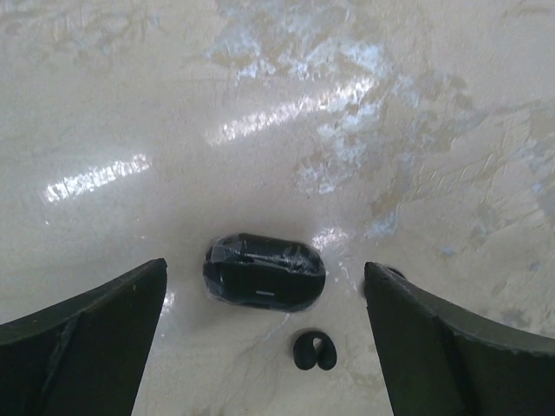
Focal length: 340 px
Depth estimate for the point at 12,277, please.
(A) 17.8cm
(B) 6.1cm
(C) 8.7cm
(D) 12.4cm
A
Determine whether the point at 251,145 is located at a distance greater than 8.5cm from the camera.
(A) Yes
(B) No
A
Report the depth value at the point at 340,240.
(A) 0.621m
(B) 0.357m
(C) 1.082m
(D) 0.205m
D
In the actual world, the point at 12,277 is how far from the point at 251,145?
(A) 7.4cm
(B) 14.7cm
B
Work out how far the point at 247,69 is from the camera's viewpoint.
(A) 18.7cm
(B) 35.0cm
A
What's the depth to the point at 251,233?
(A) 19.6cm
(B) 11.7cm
A
